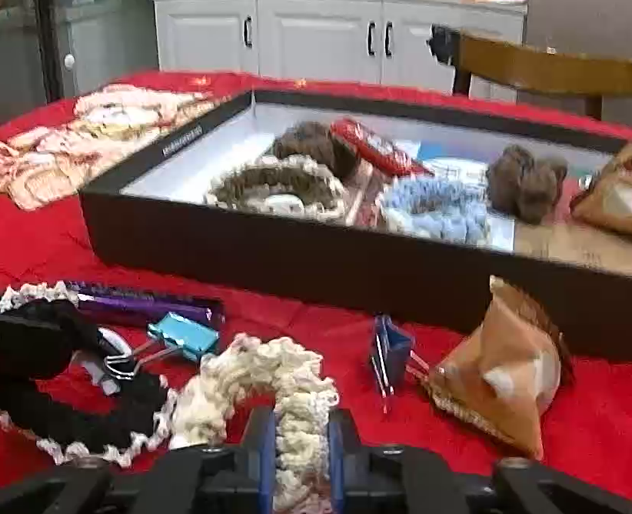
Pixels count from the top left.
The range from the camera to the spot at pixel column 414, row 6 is 167 cm.
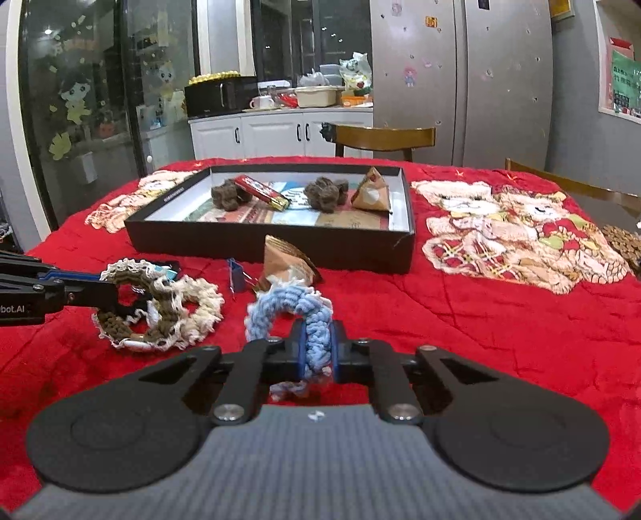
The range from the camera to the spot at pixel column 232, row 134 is 191 cm.
